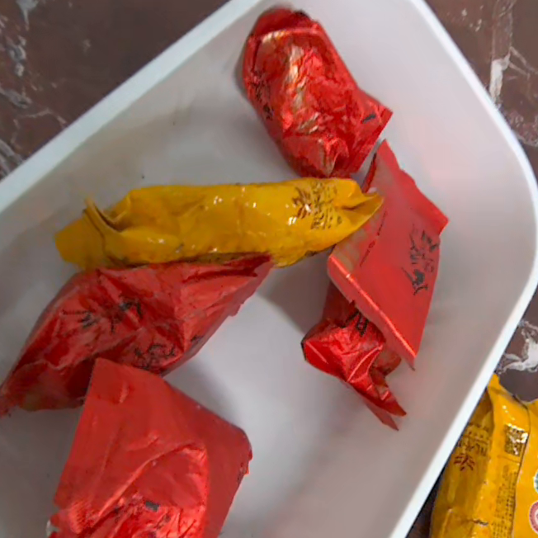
<question>Reading the photo left to right like a line of English text, do you come to the red bag seen at column 147, row 313 before or after the photo's centre?</question>
<answer>before</answer>
<question>Splitting the image down the middle and listing items per half, on which half's list, left or right, does the red bag seen at column 147, row 313 not appear?</question>
<answer>right</answer>
